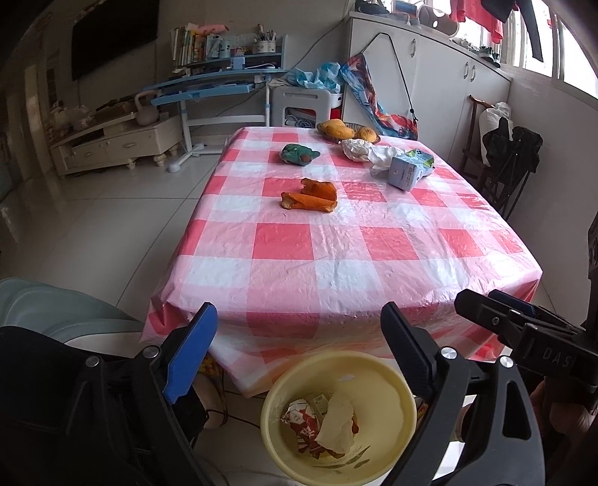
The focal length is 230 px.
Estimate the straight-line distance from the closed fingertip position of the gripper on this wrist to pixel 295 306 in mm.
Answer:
43

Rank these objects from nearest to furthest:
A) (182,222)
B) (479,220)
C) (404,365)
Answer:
(404,365) < (479,220) < (182,222)

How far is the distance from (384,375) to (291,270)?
249 mm

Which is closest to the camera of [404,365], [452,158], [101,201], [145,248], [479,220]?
[404,365]

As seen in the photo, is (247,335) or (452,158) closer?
(247,335)

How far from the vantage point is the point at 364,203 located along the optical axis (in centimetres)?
28.8

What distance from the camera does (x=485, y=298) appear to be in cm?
10.7

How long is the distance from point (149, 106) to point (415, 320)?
5.559ft

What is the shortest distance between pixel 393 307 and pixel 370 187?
258mm

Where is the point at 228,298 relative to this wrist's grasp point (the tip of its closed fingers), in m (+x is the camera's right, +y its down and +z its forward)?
(-0.054, 0.008, 0.041)

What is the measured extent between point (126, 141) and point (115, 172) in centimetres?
30.7

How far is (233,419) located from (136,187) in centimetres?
134.2

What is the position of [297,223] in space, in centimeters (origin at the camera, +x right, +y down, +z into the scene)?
(0.0, -2.1, 24.8)

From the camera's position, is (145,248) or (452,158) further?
(452,158)

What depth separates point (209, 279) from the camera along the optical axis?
0.183 m

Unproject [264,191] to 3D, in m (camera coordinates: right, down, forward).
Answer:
(-0.042, -0.067, 0.293)

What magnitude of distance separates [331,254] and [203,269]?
118mm

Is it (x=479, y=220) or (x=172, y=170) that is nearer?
(x=479, y=220)

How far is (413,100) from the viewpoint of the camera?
3.450 feet

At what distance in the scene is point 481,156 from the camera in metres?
1.060

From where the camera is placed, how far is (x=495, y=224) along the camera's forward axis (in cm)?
27.9

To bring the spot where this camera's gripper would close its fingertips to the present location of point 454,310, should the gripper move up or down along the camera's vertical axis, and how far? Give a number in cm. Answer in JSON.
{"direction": "down", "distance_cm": 3.2}

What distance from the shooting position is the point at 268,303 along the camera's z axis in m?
0.171

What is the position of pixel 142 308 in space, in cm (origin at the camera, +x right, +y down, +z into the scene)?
(-50.2, 20.9, 60.1)

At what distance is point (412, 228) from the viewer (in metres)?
0.255

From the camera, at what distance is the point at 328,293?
7.13 inches

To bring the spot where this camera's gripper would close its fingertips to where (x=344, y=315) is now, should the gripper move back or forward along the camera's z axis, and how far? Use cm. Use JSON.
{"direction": "forward", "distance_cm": 4.2}
